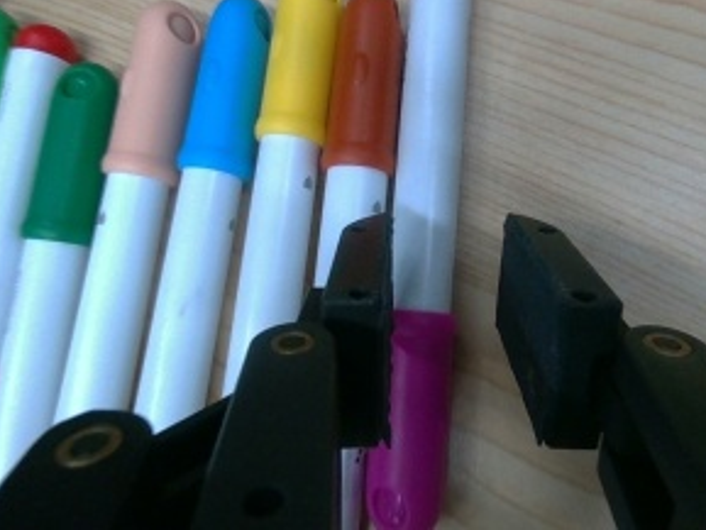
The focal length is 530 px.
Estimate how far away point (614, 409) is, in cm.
7.2
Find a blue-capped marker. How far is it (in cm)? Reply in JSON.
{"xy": [218, 152], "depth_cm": 12.5}
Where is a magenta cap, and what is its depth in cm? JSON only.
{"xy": [404, 465], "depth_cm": 10.6}
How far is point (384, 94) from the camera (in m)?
0.123
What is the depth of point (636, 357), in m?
0.067
